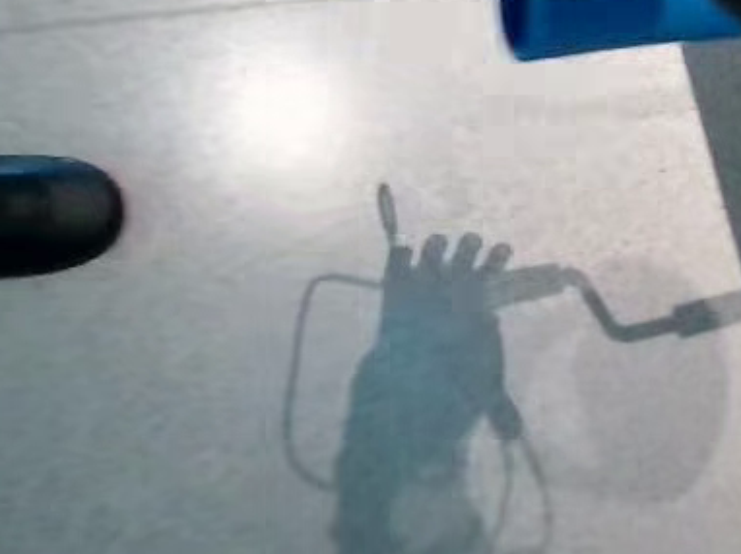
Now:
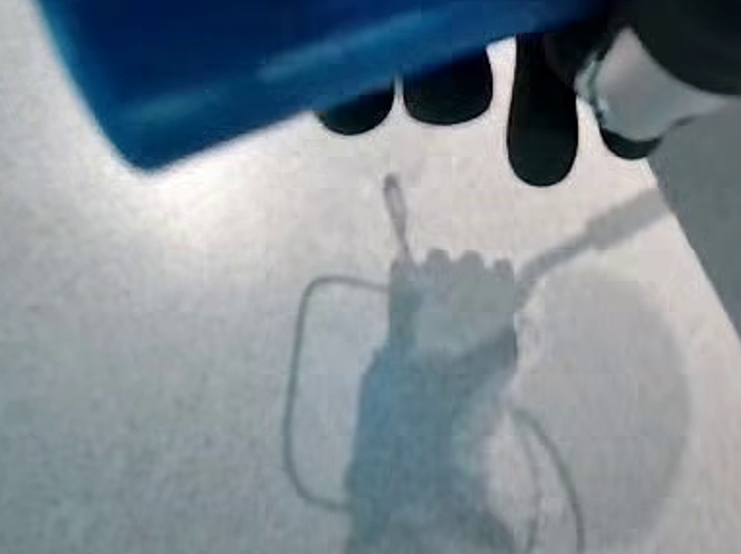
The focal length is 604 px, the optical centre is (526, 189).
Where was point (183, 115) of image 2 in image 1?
moved
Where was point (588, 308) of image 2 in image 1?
[661, 396]
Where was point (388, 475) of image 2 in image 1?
[461, 501]
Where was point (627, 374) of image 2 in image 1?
[684, 465]
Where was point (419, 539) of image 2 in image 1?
out of view
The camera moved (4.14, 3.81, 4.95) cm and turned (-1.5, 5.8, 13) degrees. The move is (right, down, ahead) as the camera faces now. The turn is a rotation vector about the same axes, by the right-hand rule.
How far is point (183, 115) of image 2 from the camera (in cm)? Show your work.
Same point in image 1: it moved, so can't triangulate
Depth by eye ≈ 8.8 cm
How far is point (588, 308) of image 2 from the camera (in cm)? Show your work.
Same point in image 1: (661, 396)
Lens distortion: small
Without the rotation = (661, 396) rotated by (1.5, -5.8, -13) degrees = (638, 347)
Parallax in x = 638 - 588 = 50 px
Pixels from centre = 638 - 526 = 112 px
Depth = (focal length · move right - pixels from centre · move ahead) / parallax = (604 · 4.14 - 112 · 4.95) / 50 = (2500.56 - 554.4) / 50 = 1946.16 / 50 = 38.9 cm
